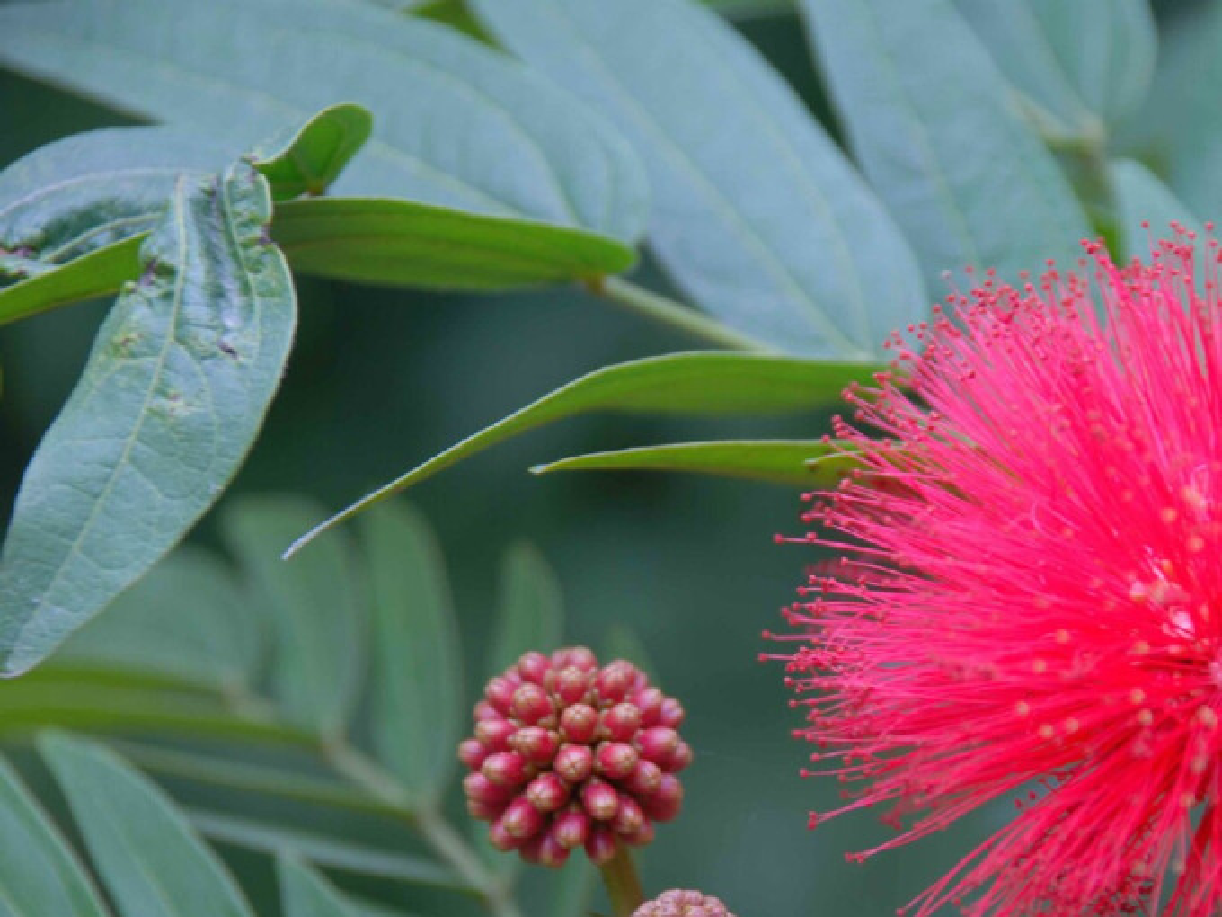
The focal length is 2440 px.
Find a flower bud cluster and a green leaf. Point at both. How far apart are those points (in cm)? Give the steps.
Flower bud cluster: pixel (574, 757), depth ≈ 18.2 cm
Green leaf: pixel (649, 394), depth ≈ 19.1 cm
Gap across the image ≈ 2.8 cm
Depth gap = 19.1 - 18.2 = 0.9 cm
Straight-line distance = √(gap across the image² + depth gap²) = √(2.8² + 0.9²) = 2.9 cm
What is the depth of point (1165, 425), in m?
0.186
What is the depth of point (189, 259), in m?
0.177
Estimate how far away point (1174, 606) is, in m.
0.184
